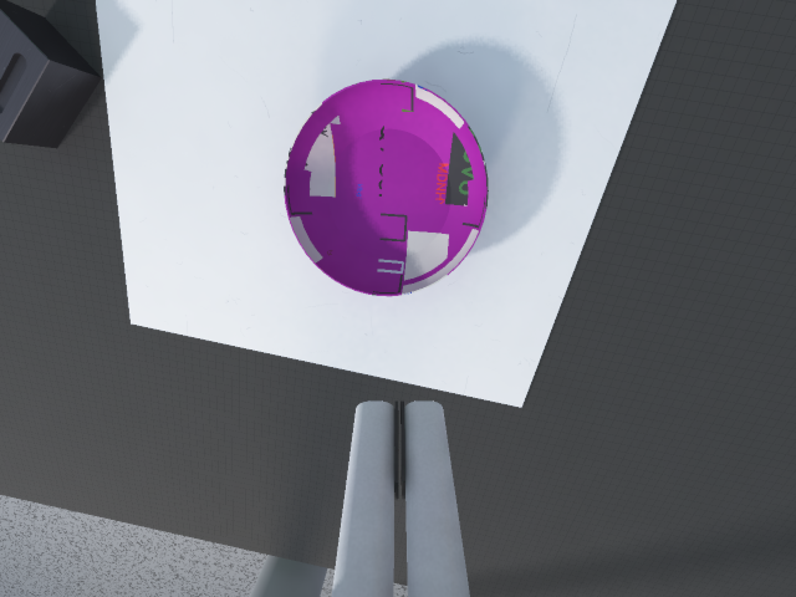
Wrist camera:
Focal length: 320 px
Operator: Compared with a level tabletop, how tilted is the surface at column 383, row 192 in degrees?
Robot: 0
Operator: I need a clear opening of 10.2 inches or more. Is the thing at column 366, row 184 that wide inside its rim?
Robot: No
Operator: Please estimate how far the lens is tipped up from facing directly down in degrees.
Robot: 20
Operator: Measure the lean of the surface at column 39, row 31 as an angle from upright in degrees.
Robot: 0
